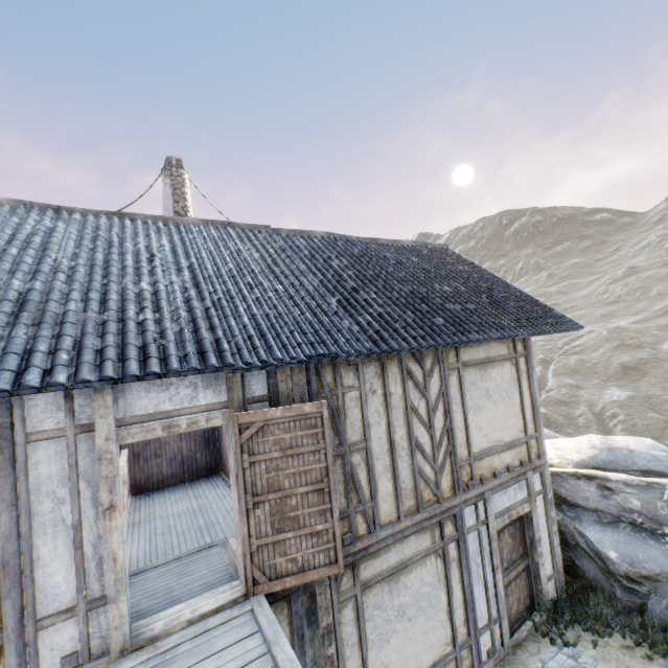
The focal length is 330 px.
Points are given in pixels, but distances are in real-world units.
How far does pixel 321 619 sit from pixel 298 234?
726cm

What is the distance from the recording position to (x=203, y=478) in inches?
346

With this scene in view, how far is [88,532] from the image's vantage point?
345 cm

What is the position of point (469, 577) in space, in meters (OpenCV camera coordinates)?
(2.41, 4.32, 5.94)

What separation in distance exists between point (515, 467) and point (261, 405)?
561cm

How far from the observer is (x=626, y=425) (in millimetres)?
24536

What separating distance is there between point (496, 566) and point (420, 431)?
311cm

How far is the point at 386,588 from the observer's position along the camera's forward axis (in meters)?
5.12

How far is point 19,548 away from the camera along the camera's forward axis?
317cm

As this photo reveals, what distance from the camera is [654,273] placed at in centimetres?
5172

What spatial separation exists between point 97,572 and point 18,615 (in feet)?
2.04

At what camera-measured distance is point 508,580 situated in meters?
6.49

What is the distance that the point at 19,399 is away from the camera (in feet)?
10.7

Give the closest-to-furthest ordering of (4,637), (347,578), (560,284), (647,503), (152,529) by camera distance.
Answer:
1. (4,637)
2. (347,578)
3. (152,529)
4. (647,503)
5. (560,284)

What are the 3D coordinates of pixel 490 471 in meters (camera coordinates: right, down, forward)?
(3.05, 2.69, 6.52)

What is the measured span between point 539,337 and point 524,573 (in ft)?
155

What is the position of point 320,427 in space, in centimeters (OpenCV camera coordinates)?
(-18, 122, 439)

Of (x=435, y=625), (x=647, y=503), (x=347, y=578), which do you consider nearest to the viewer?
(x=347, y=578)

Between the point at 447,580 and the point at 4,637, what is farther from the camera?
the point at 447,580

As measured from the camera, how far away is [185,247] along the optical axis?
5.96m

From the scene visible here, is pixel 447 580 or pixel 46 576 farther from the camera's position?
pixel 447 580

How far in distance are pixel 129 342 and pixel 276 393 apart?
1.85 meters

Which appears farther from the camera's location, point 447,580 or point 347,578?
point 447,580
